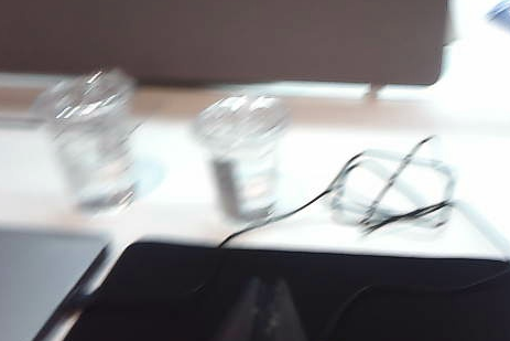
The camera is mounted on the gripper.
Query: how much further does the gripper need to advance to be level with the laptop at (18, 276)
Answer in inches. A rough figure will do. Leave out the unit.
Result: 9
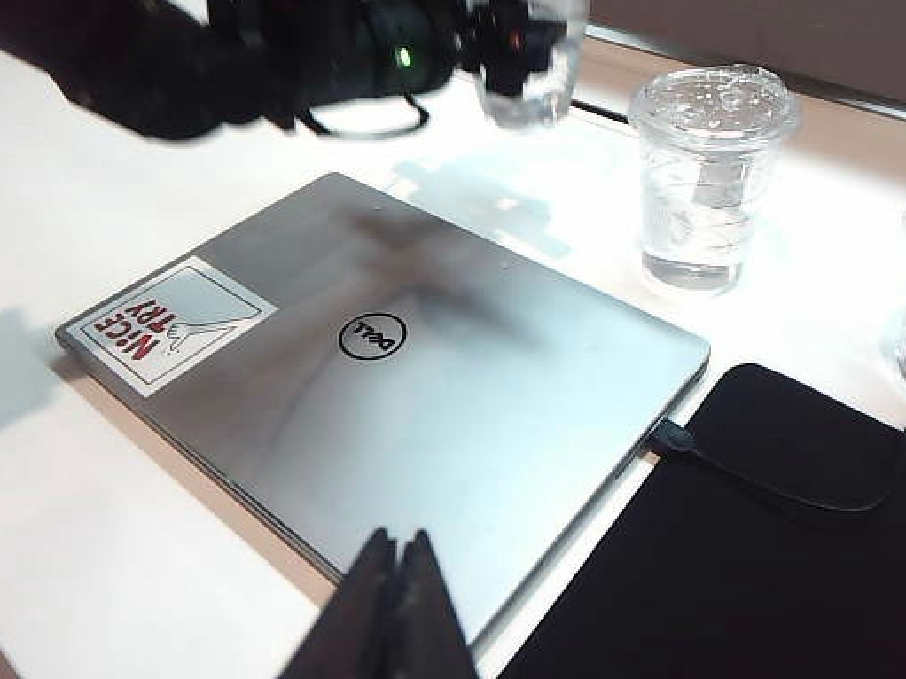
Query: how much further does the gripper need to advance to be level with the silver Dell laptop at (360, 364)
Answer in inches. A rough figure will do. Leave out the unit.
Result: 11
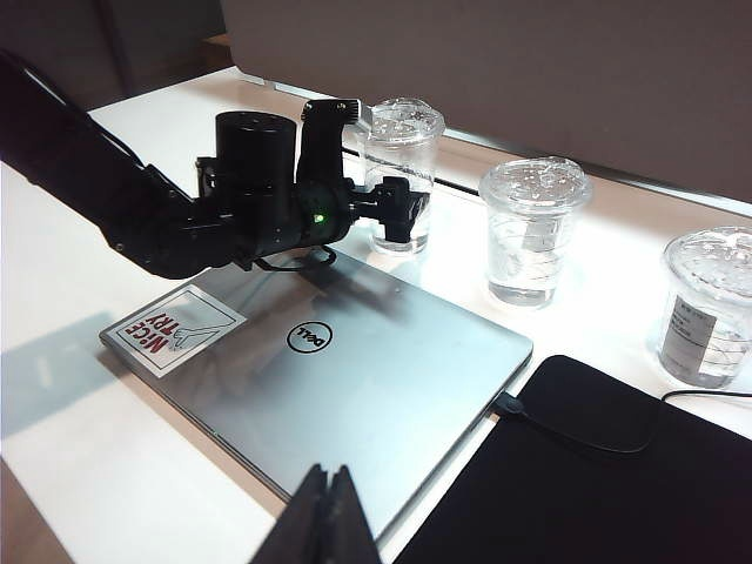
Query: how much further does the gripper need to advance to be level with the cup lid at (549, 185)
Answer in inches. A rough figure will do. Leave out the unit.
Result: 15
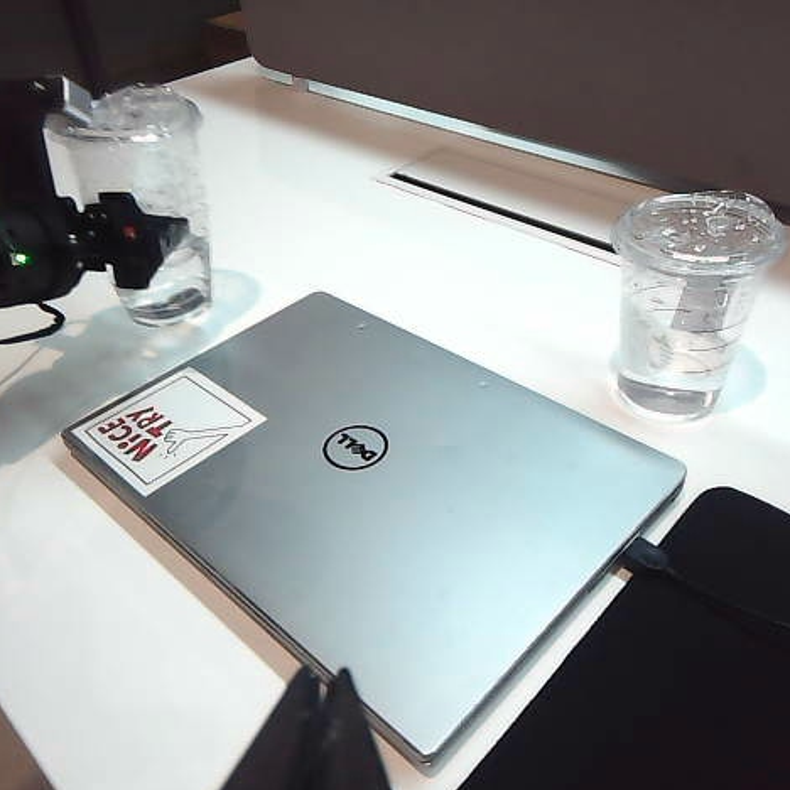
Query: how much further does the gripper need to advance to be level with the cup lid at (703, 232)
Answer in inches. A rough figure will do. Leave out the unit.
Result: 15
